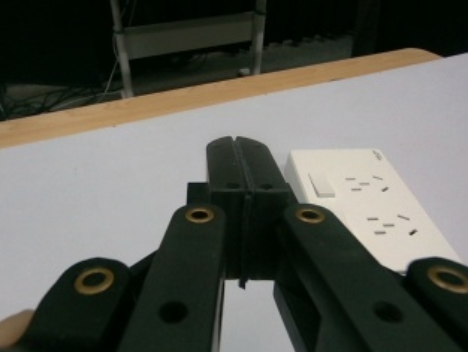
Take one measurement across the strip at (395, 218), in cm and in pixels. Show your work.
Real span ≈ 13.7 cm
Endpoints: (305, 149), (446, 256)
Span in the image = √((446 - 305)² + (256 - 149)²) = 177 px
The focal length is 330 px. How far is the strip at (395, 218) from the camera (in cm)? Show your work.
Distance from the camera = focal length × real span / span in the image = 330 × 13.7 / 177 = 25.5 cm
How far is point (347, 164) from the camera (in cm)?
29.1
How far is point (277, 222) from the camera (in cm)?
8.6
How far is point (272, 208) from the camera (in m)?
0.085
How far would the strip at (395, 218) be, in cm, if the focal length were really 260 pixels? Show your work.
Distance from the camera = focal length × real span / span in the image = 260 × 13.7 / 177 = 20.1 cm
